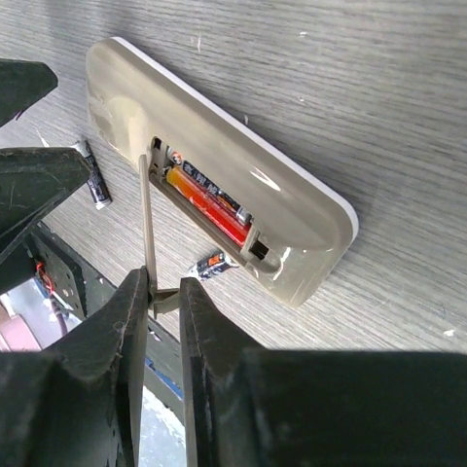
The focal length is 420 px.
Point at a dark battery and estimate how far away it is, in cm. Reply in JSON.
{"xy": [99, 192], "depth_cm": 25.8}
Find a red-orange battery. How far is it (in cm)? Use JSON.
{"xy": [205, 203], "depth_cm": 15.8}
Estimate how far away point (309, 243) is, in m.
0.128
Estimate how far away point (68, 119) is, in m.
0.259
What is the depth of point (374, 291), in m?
0.143
